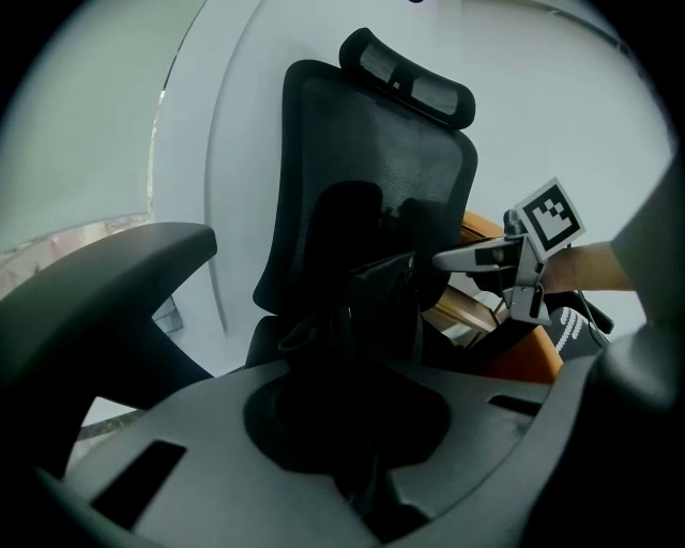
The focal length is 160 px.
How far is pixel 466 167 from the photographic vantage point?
36.7 cm

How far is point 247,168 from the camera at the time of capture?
252mm

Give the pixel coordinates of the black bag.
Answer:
(375, 306)

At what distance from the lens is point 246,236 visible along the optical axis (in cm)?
30.0

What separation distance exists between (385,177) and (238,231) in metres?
0.325

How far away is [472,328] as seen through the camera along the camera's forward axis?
53.1cm

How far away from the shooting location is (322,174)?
0.876 feet

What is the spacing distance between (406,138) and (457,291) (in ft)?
2.553

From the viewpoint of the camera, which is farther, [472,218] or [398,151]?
[472,218]

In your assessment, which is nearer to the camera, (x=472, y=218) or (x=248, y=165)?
(x=248, y=165)

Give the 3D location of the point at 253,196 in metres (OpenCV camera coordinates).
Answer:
(-0.177, -0.151, 0.277)

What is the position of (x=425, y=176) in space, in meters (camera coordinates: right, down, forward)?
(0.202, -0.239, 0.339)

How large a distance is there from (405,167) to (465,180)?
0.238 m

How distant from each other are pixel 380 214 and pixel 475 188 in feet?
2.987

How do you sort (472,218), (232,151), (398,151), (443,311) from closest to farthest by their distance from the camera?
(232,151) < (398,151) < (472,218) < (443,311)

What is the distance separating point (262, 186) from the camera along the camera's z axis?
27.4 centimetres

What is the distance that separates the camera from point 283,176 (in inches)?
9.36

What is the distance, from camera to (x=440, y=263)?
208mm
